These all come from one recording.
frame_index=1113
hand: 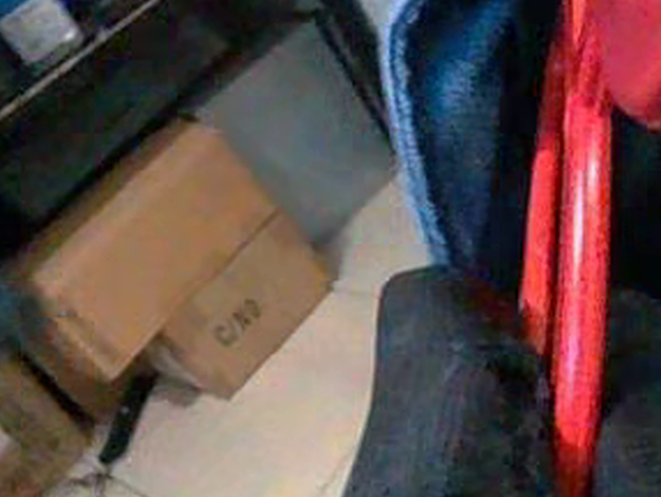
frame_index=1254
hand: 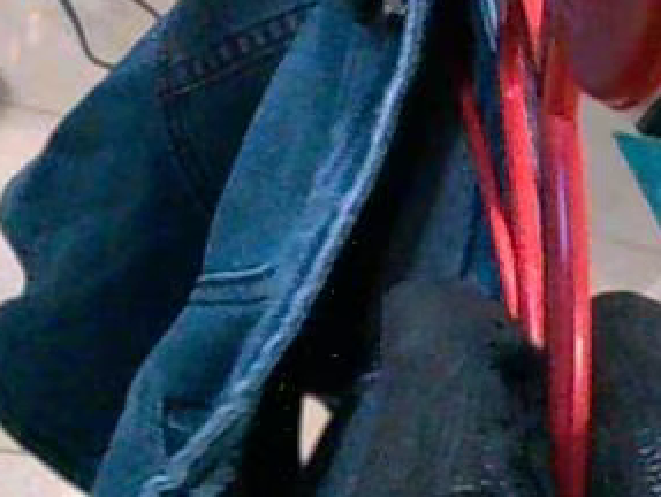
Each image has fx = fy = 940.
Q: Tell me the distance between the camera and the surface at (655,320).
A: 7.4 cm
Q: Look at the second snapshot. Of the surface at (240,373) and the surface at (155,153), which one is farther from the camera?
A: the surface at (155,153)
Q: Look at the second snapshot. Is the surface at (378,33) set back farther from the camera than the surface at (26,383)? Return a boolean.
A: false
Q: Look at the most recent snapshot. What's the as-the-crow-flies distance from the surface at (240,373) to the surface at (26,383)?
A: 23.4 cm
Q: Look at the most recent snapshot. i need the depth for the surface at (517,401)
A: 6.8 cm
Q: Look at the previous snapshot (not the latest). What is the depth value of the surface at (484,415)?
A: 6.4 cm
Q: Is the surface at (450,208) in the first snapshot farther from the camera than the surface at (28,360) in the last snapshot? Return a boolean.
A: false
